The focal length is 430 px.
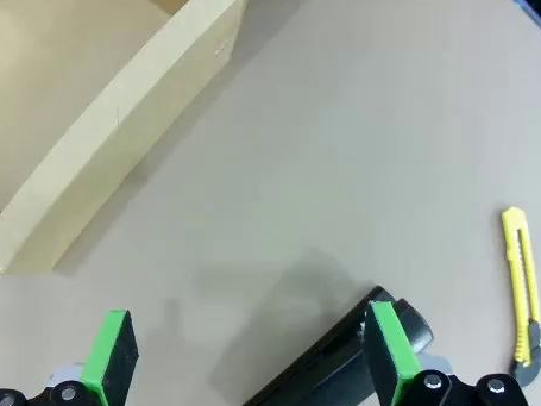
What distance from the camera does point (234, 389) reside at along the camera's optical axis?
25.1cm

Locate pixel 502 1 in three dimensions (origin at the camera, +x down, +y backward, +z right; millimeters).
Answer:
(-193, -346, 230)

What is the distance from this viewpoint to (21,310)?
229 millimetres

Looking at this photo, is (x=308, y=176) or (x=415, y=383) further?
(x=308, y=176)

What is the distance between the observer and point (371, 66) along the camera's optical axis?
301 millimetres

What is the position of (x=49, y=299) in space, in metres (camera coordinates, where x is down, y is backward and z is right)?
(0.060, -0.234, -0.134)

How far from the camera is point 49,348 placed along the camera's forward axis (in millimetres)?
230

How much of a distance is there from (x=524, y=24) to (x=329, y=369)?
367mm

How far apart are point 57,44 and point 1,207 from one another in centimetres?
11.6

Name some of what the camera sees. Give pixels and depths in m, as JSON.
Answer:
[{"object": "black case", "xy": [326, 379], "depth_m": 0.221}]

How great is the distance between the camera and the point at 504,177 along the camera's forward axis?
0.316 metres

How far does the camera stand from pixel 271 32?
28.7cm

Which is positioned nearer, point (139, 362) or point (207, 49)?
point (207, 49)

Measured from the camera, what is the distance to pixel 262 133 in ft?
0.905

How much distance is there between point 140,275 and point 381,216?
0.161 metres

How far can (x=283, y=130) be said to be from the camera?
0.279 metres

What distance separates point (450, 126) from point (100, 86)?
254 millimetres

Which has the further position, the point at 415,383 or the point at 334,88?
the point at 334,88
